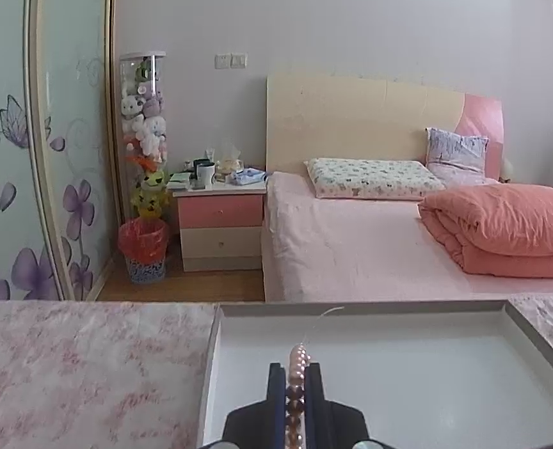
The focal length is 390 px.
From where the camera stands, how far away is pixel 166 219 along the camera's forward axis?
6.851ft

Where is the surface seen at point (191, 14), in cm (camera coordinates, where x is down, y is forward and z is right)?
(-118.9, 194.6, -47.6)

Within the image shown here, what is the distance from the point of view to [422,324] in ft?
1.272

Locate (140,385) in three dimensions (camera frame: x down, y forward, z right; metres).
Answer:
(0.138, 0.311, -0.122)

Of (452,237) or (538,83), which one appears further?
(538,83)

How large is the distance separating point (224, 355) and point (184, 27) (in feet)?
6.850

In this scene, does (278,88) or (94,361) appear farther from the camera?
(278,88)

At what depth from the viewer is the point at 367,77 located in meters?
2.121

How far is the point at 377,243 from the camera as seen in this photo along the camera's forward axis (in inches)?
54.29

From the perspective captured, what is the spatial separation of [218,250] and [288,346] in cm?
169.9

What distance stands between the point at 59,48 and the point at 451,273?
5.765 ft

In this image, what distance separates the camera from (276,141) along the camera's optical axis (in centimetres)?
214.0

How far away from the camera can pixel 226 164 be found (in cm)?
210.4

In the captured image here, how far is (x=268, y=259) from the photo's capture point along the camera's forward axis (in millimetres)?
1638

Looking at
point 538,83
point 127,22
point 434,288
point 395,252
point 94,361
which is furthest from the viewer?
point 538,83

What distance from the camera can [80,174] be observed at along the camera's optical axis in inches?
66.53

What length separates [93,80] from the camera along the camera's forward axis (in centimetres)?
178.0

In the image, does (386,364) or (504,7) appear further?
(504,7)

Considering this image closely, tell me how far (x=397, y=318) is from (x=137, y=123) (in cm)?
187.2

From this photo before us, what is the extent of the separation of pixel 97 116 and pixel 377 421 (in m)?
2.051

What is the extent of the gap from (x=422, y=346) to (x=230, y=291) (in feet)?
5.208

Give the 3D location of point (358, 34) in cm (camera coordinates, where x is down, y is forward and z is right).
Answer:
(-110.6, 204.1, 44.7)

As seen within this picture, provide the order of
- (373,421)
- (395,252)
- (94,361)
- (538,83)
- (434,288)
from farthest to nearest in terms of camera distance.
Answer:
(538,83) → (395,252) → (434,288) → (94,361) → (373,421)
